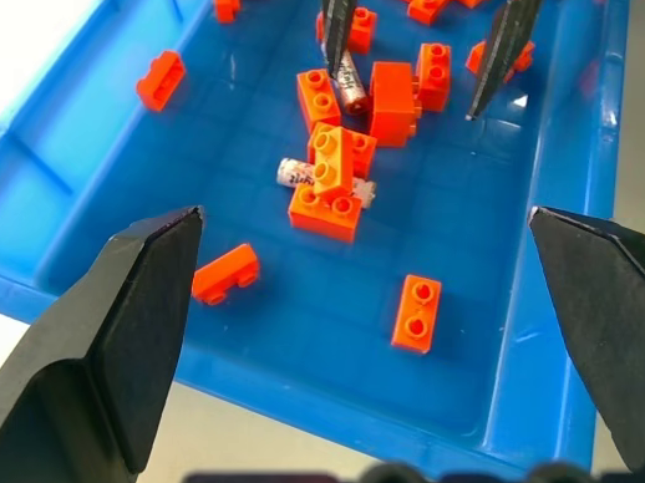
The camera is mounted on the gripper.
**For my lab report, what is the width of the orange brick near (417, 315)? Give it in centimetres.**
roughly 1.6 cm

